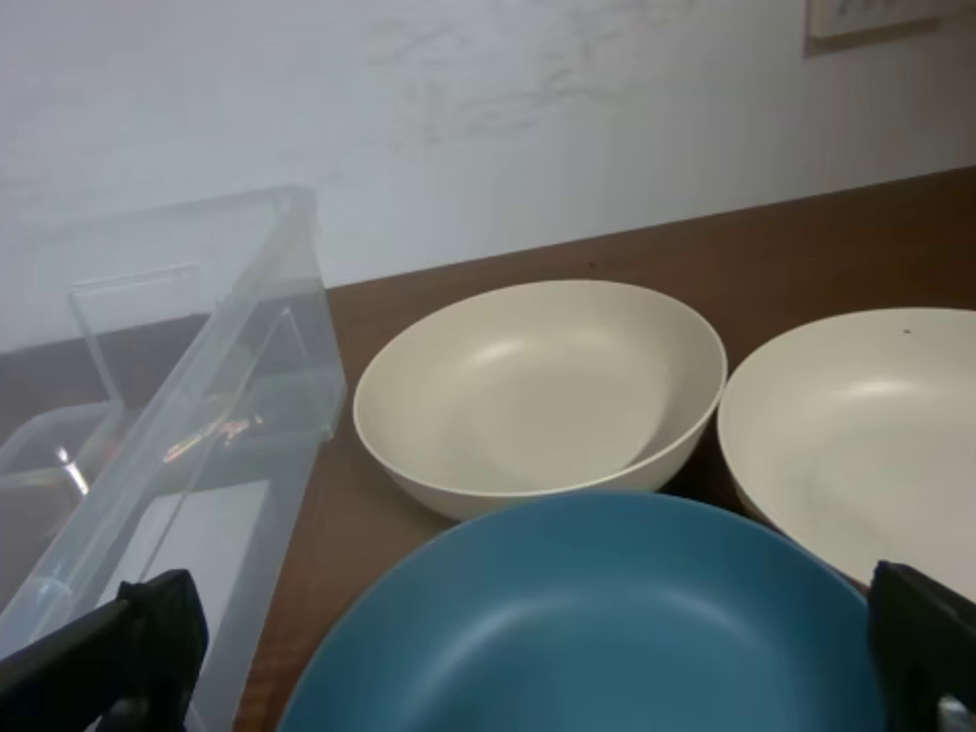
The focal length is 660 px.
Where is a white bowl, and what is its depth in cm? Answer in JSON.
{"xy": [539, 395], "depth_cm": 42.4}
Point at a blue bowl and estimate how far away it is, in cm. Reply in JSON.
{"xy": [602, 611], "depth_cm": 27.3}
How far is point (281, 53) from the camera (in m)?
0.515
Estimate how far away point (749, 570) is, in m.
0.251
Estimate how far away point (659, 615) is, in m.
0.269
